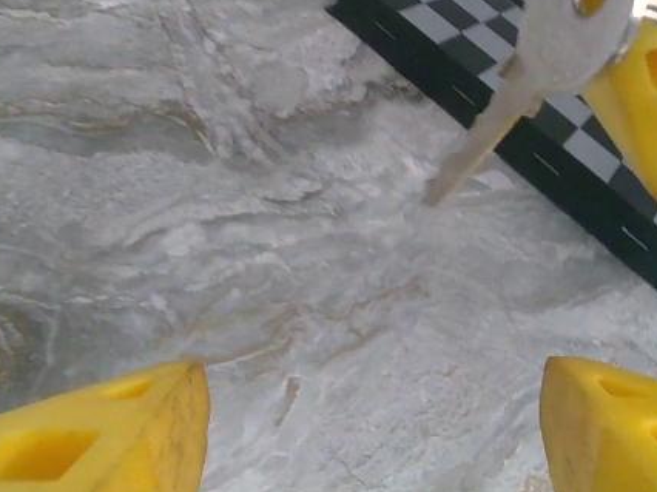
For the fingers to line up with the silver key at pixel 542,54, the hand should shift 1.8 cm right.
From the hand camera's perspective, the silver key at pixel 542,54 is offset from the gripper centerline by 5.4 cm up.
